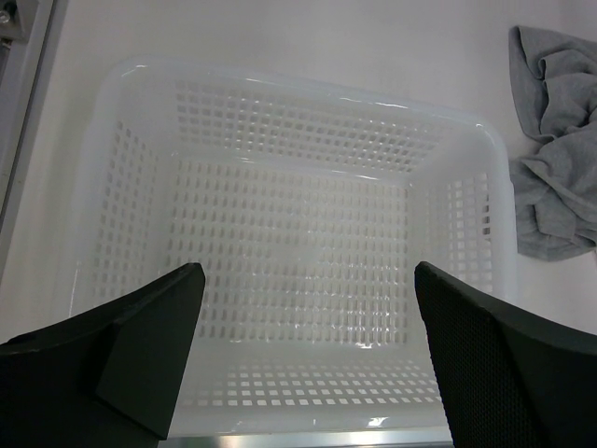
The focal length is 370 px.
If I'm looking through this camera, how far away is the white basket located at (131,76)? Answer in centimeters.
Answer: 26.7 cm
Tell me if the spot at (547,72) is nearer to the camera than 92 cm. (Y/N)
Answer: Y
Is the spot at (129,63) less than 66 cm out from the lens? (Y/N)
Answer: Y
Say how much deeper the spot at (406,188) sits than the spot at (507,383). Answer in centimeters.
Answer: 33.6 cm
dist the spot at (192,376) to the white basket located at (131,76)? Answer in centimeters.
Answer: 23.5 cm
